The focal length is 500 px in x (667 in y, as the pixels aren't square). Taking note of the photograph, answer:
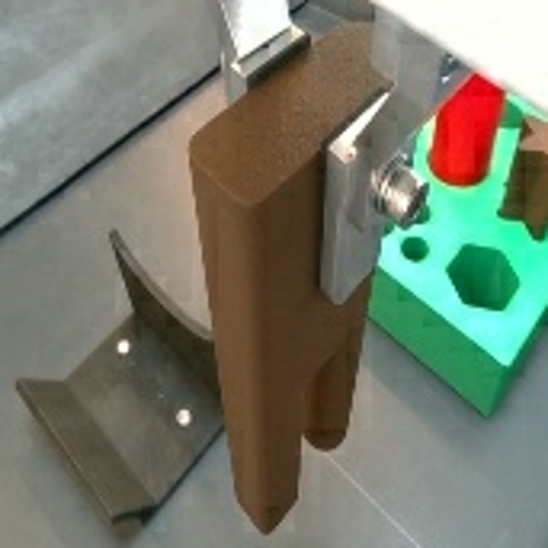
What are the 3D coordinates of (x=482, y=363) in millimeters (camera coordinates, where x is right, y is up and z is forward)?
(144, -47, 338)

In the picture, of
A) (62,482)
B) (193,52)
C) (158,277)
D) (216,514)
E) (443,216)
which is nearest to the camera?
(216,514)

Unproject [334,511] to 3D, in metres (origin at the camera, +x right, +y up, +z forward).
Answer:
(0.041, -0.121, 0.331)

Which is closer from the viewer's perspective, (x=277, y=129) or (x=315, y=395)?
(x=277, y=129)

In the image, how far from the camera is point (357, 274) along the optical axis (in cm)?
13.8

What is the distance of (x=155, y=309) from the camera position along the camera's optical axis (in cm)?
38.2

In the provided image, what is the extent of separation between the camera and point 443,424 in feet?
1.178

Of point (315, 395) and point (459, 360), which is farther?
point (459, 360)

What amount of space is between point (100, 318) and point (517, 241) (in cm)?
34.5

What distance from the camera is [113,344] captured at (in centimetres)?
41.1

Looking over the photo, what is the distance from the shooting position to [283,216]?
4.57 inches

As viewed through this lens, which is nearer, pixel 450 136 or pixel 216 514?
pixel 216 514

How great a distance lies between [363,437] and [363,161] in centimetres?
27.2

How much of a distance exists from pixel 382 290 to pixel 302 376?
23.8 cm

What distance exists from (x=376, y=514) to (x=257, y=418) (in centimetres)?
20.7

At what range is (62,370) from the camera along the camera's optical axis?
411 millimetres

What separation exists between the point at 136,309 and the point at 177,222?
96 mm

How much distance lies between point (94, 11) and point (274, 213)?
53.5 centimetres

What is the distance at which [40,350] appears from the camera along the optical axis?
1.387 feet

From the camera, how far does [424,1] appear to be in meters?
0.073

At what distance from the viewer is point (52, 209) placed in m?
0.519

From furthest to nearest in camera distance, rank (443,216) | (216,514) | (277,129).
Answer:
(443,216)
(216,514)
(277,129)

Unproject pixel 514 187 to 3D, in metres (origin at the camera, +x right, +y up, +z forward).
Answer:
(0.182, 0.049, 0.378)
